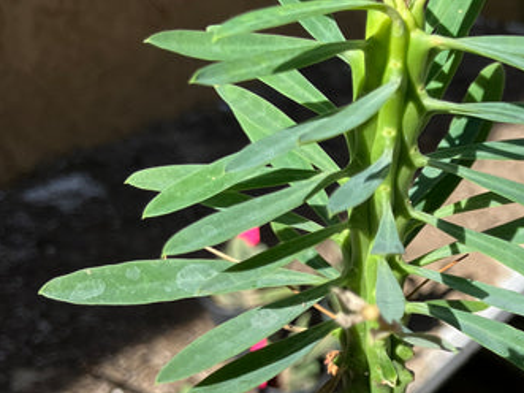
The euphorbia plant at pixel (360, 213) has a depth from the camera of 12.9 inches.
